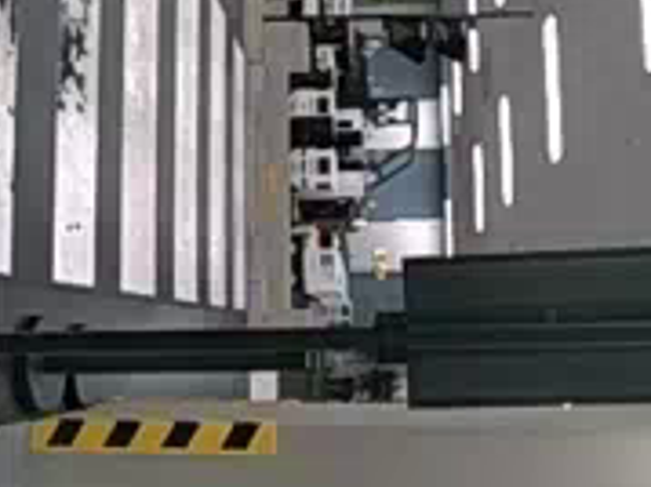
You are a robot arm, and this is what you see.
The camera's distance to point (187,154) is greater than its distance to point (270,459) by 2.3 m.
Between point (270,459) and point (310,172), the distance is 5.9 m.
In camera coordinates, point (260,205) has a depth of 7.5 m.
Comparing how far point (310,172) and point (463,412) are from the camera, the farther is point (310,172).
Point (620,143) lies at roughly 5.2 m from the camera.
Taking depth into account, point (187,154) and point (260,205) are 2.8 m apart.
